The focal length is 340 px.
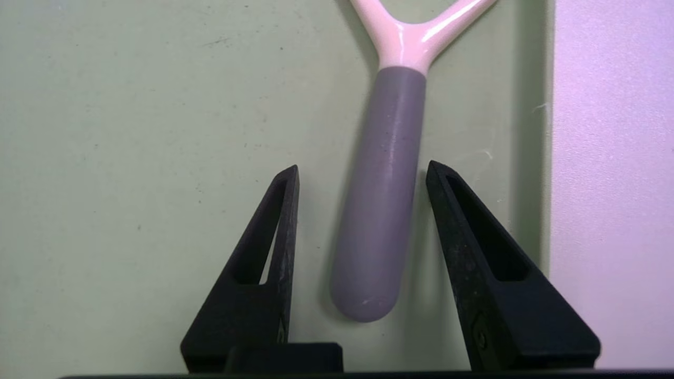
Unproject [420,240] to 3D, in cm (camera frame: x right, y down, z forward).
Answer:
(3.6, 2.2, 13.9)

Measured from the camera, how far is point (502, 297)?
2.89 inches

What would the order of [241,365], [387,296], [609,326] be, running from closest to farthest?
1. [241,365]
2. [387,296]
3. [609,326]

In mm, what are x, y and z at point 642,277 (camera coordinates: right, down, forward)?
(123, 36, 134)

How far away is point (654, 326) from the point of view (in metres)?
0.134

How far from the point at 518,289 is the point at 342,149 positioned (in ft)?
0.308

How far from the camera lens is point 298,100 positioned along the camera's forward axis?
0.505 feet

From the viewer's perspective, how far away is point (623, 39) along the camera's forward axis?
13.7 centimetres

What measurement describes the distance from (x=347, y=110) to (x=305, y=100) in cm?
2.0

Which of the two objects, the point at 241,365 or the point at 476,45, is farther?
the point at 476,45

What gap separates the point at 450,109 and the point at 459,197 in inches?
2.17

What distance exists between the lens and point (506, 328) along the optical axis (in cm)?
6.8

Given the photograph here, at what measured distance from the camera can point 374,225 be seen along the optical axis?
0.365ft

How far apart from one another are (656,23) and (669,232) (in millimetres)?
84

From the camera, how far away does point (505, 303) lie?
7.2cm

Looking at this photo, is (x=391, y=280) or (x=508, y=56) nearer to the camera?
(x=391, y=280)

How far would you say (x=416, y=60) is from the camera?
12.4cm

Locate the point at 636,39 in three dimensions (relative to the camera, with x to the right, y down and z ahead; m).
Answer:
(0.123, -0.060, 0.137)

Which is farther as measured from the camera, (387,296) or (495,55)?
(495,55)

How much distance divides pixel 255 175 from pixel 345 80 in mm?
59

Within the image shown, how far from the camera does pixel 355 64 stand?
152 mm

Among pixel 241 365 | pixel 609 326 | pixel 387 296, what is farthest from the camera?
pixel 609 326

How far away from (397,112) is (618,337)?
126 mm
